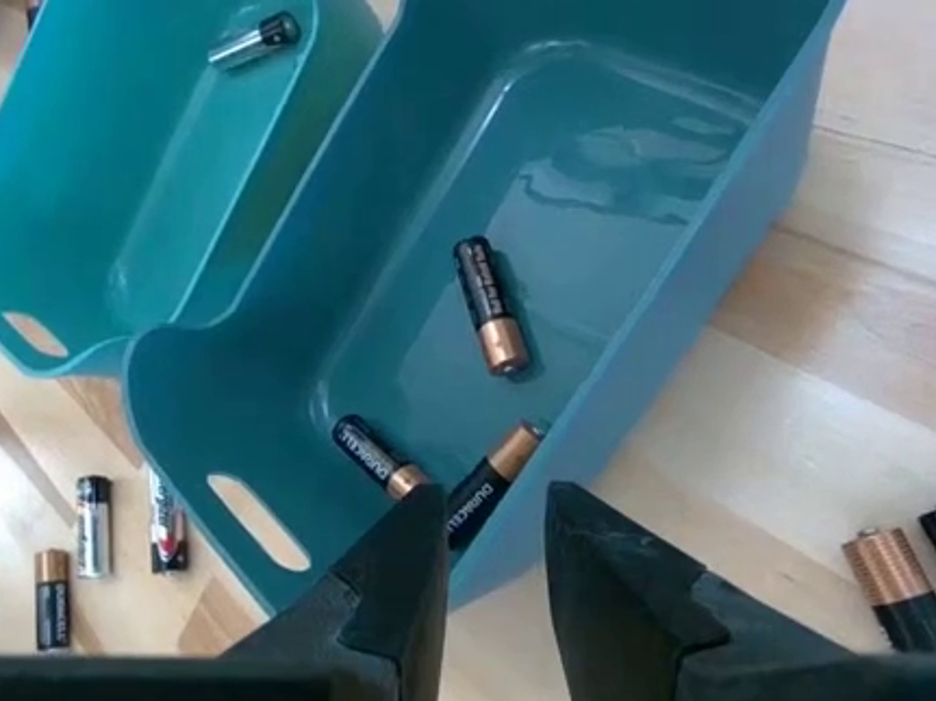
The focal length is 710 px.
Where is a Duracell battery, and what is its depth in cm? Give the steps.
Pixel: (895, 584)
Opposite edges: (873, 611), (929, 582)
Size in the image = sqrt((929 - 873)**2 + (611 - 582)**2) = 63 px
Physical size ~ 1.4 cm
Distance = focal length * physical size / size in the image = 710 * 1.4 / 63 = 15.8 cm
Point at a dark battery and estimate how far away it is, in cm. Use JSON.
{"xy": [485, 296], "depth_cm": 23.7}
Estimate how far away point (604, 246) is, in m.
0.230
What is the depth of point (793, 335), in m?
0.199
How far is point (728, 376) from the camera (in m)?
0.206
